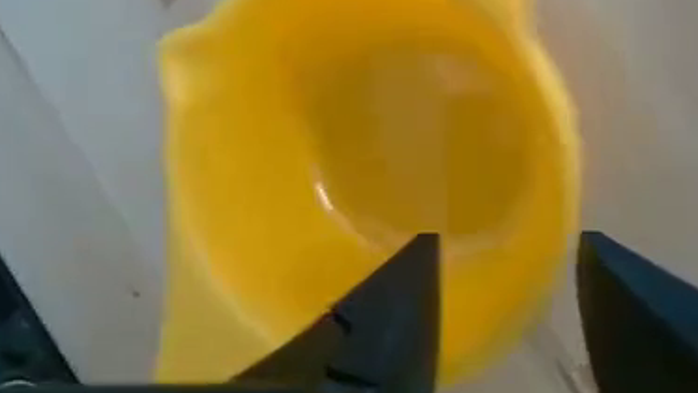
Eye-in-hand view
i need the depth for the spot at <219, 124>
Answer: around 0.118 m
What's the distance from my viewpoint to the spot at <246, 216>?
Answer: around 0.123 m
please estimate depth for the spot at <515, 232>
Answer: around 0.118 m
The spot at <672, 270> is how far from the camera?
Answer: around 0.113 m
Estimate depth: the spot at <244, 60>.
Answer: around 0.114 m
